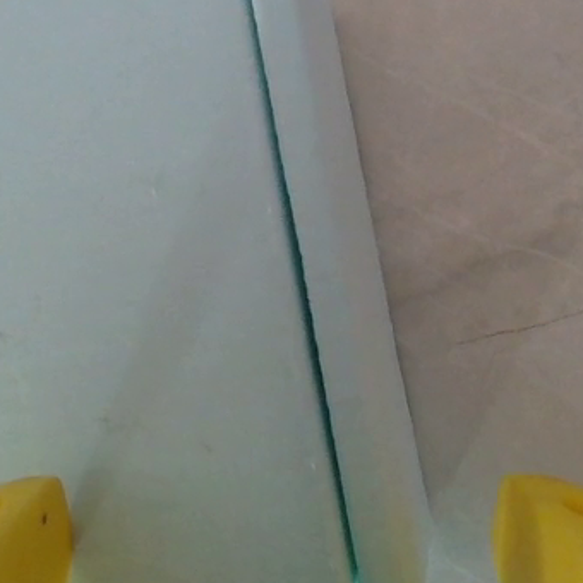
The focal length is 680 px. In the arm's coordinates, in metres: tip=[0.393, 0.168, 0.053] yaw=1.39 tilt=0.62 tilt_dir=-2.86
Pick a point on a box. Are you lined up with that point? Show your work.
Box: at (21, 273)
Going straight down, the gripper lands at: (280, 511)
Gap right in the picture: about -0.037 m
Gap up in the picture: about 0.033 m
Picture right, in the arm's axes = (cos(yaw), sin(yaw)) = (cos(1.39), sin(1.39)) = (0.180, 0.984)
Picture up, in the arm's axes = (-sin(yaw), cos(yaw)) = (-0.984, 0.180)
Move = gap right * picture right + gap up * picture up = -0.037 * (0.180, 0.984) + 0.033 * (-0.984, 0.180) = (-0.039, -0.030) m
Target = tip + move = (0.393, 0.168) + (-0.039, -0.030) = (0.354, 0.138) m
Length of the move = sqrt((-0.039)^2 + (-0.030)^2) = 0.049 m
Lined up (within 0.02 m)? 0.049 >= 0.02, so no
